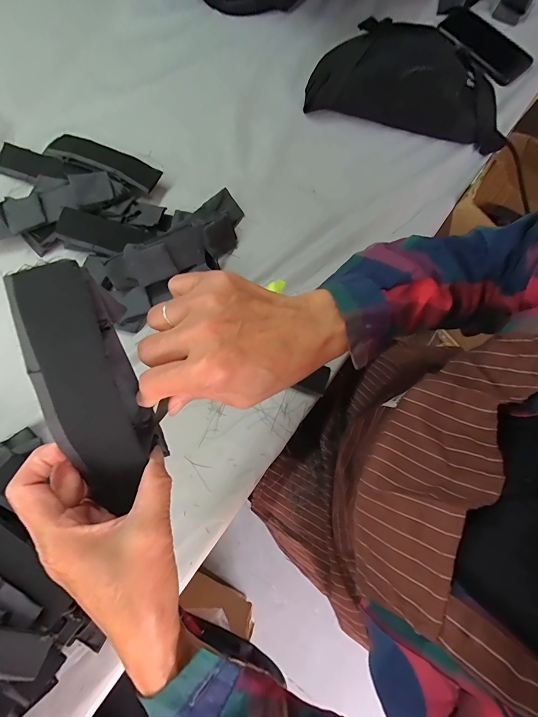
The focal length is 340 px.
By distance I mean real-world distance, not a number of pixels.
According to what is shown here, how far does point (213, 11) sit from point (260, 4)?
8.4 centimetres

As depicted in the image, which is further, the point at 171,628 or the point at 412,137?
the point at 412,137

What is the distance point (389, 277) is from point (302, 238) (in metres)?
0.303

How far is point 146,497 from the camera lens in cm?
21.5

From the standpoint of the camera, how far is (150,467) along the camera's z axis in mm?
229

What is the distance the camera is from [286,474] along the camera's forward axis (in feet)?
1.619

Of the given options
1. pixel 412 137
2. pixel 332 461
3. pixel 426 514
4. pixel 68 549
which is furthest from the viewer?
pixel 412 137

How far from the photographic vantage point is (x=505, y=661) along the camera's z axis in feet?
0.511

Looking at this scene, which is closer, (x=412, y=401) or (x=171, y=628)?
(x=171, y=628)

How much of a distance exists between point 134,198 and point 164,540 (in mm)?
465

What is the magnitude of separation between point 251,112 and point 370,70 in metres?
0.260

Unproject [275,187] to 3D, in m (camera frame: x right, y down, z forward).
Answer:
(0.010, -0.262, 0.518)

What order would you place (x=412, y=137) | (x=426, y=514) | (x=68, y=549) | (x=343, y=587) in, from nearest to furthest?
(x=68, y=549) → (x=426, y=514) → (x=343, y=587) → (x=412, y=137)

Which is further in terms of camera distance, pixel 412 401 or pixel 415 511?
pixel 412 401

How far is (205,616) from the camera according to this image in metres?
0.793

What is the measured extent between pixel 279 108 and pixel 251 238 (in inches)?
13.45

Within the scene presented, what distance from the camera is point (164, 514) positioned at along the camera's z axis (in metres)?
0.211

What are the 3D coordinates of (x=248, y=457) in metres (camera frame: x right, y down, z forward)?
(-0.026, 0.127, 0.433)

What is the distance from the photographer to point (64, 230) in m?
0.471

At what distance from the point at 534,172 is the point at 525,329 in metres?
0.733

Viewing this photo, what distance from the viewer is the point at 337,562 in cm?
41.5

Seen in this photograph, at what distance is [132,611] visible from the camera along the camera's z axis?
0.188 meters

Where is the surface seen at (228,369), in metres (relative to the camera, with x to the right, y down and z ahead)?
(-0.023, 0.006, 0.192)
